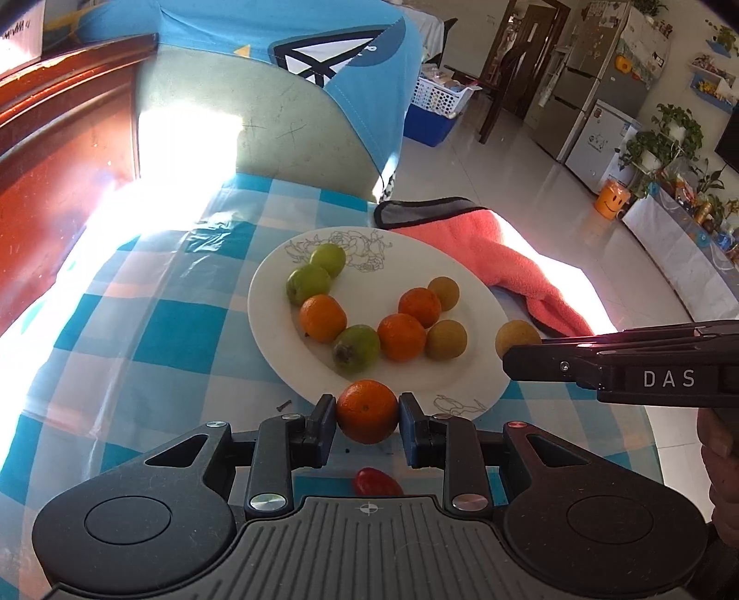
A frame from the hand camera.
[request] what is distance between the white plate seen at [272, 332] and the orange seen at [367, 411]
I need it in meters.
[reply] 0.105 m
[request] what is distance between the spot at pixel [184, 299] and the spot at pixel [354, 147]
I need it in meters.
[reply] 0.242 m
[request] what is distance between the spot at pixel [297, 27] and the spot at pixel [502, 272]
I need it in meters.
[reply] 0.322 m
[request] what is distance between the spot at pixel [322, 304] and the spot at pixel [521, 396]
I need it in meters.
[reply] 0.166 m
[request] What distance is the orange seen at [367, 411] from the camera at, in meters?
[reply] 0.134 m
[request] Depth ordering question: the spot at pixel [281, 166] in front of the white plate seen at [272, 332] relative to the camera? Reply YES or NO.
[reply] NO
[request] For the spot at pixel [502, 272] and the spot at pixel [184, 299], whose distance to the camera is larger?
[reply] the spot at pixel [502, 272]
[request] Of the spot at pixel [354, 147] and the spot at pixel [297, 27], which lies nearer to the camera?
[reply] the spot at pixel [297, 27]
